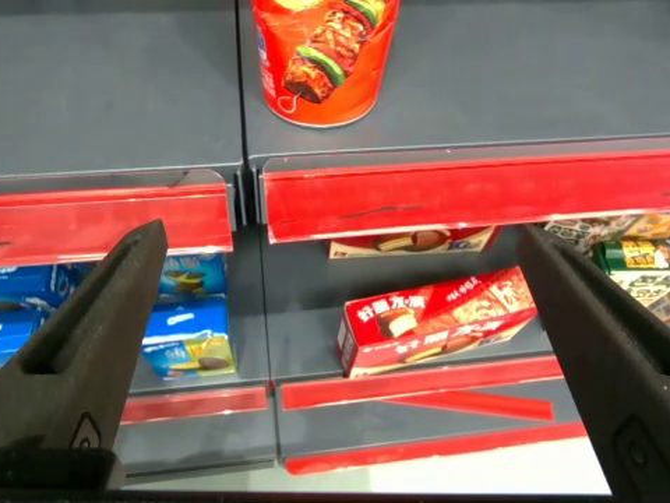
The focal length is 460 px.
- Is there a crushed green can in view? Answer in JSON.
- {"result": false}
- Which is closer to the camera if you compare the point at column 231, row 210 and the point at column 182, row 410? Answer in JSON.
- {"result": "point at column 231, row 210"}
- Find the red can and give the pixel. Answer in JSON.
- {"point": [321, 56]}
